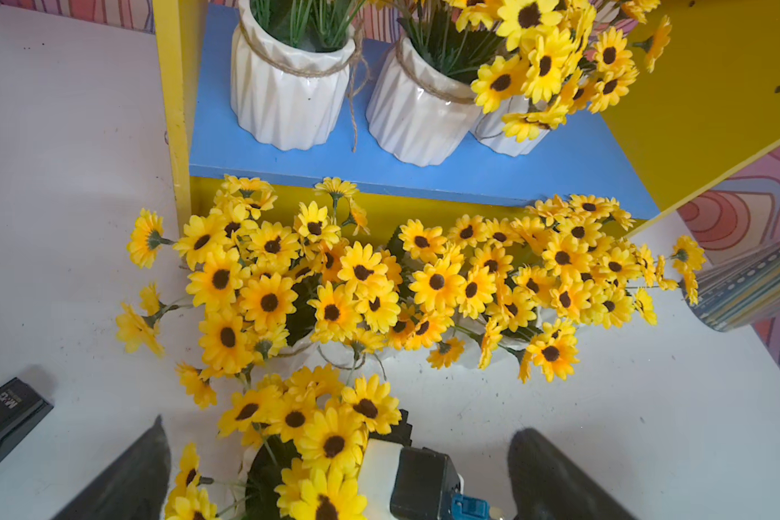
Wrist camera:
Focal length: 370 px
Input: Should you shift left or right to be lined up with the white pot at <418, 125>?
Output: right
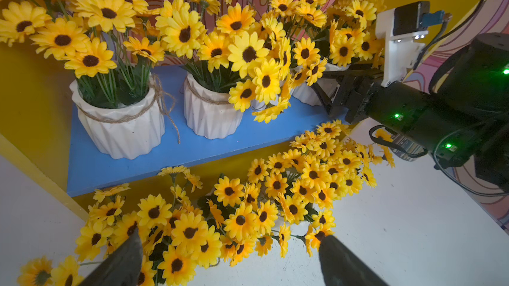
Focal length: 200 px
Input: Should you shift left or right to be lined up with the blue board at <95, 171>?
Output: left
